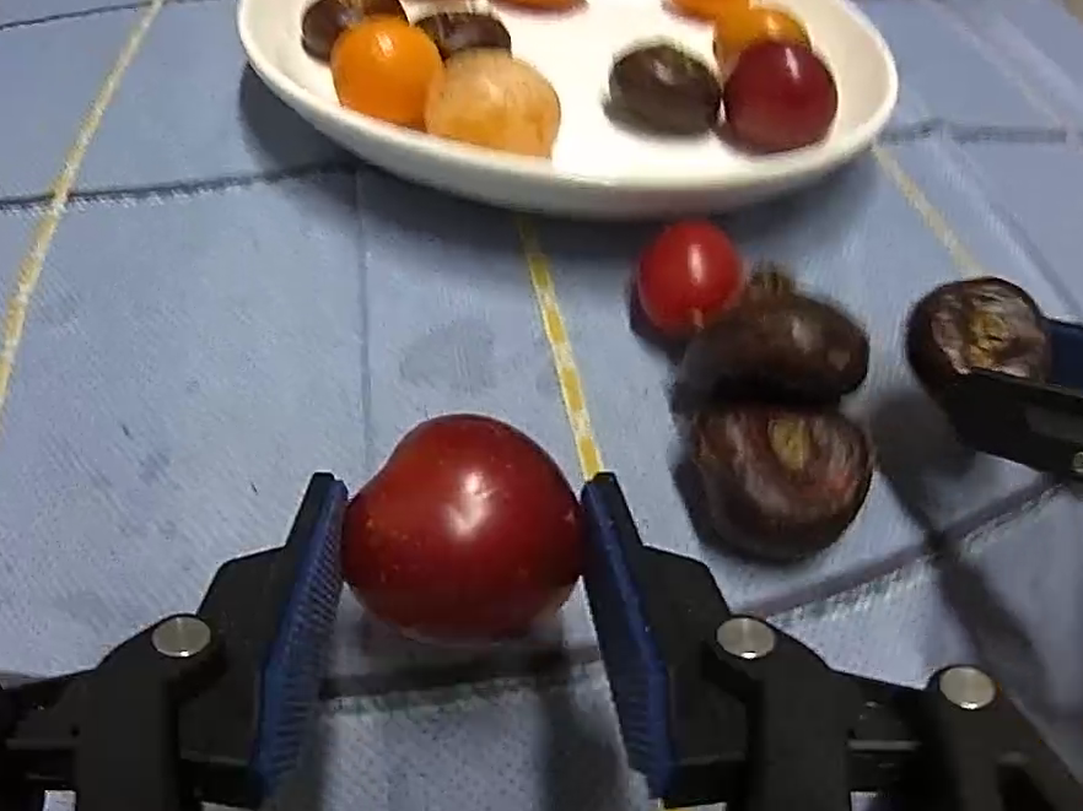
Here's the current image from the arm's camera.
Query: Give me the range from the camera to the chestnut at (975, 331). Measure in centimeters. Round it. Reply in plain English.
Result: The chestnut at (975, 331) appears at a camera distance of 15 cm.
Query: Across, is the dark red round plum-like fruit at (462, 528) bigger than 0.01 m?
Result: yes
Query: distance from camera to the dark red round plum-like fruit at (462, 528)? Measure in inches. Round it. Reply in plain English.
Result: The dark red round plum-like fruit at (462, 528) has a depth from the camera of 4 in.
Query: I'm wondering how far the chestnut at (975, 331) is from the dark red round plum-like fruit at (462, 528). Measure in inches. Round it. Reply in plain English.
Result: The direct distance between the dark red round plum-like fruit at (462, 528) and the chestnut at (975, 331) works out to 5 in.
